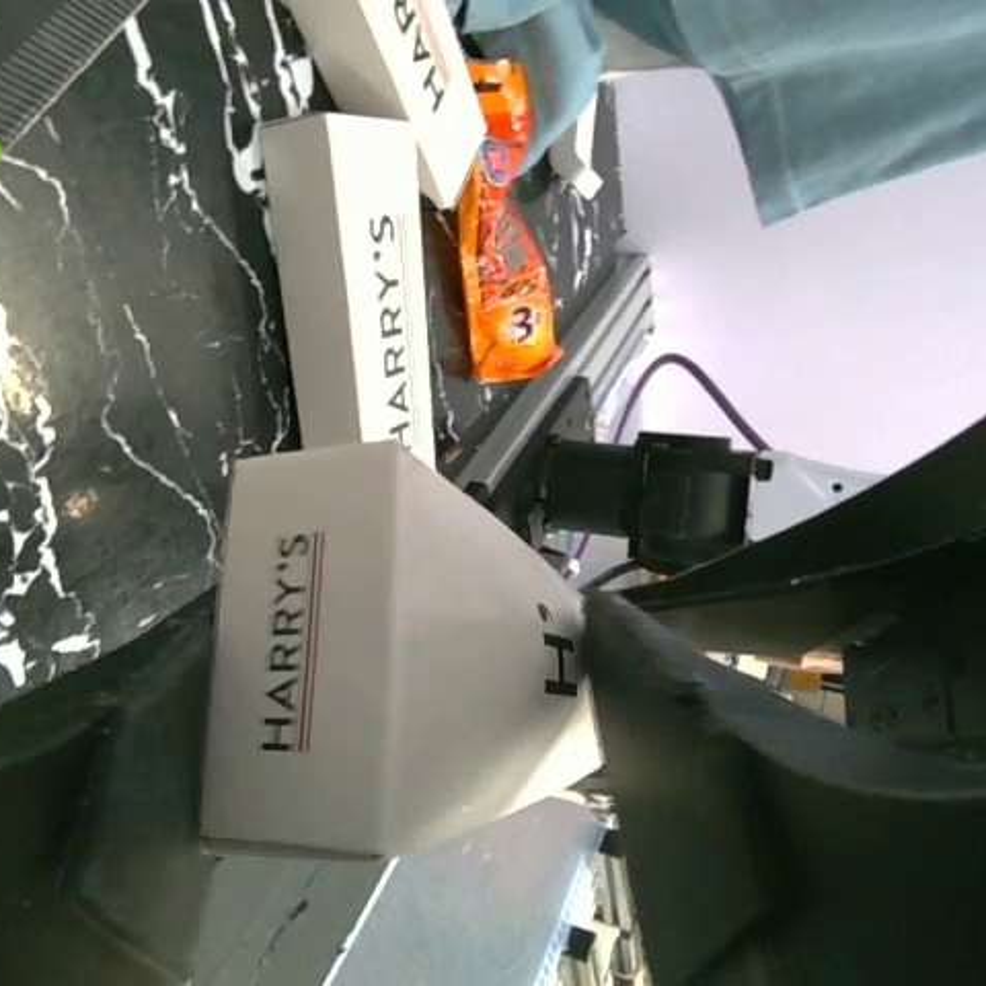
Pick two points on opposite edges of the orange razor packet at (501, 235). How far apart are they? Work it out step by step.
Actual span ≈ 16.8 cm
Edge pixels: (479, 61), (520, 379)
Span in the image = √((520 - 479)² + (379 - 61)²) = 321 px
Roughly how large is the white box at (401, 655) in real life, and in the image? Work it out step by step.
Actual span ≈ 5.4 cm
Edge pixels: (401, 448), (401, 853)
Span in the image = 853 - 448 = 405 px
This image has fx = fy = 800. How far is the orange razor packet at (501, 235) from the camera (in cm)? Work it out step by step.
Depth = focal length × actual span / span in the image = 800 × 16.8 / 321 = 41.9 cm
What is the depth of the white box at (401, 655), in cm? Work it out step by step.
Depth = focal length × actual span / span in the image = 800 × 5.4 / 405 = 10.7 cm
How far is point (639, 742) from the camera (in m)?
0.113
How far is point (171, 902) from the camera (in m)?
0.102
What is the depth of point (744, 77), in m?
0.444
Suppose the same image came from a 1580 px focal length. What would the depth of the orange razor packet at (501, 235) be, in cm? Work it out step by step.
Depth = focal length × actual span / span in the image = 1580 × 16.8 / 321 = 82.7 cm
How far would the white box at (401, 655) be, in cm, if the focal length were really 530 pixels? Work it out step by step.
Depth = focal length × actual span / span in the image = 530 × 5.4 / 405 = 7.1 cm
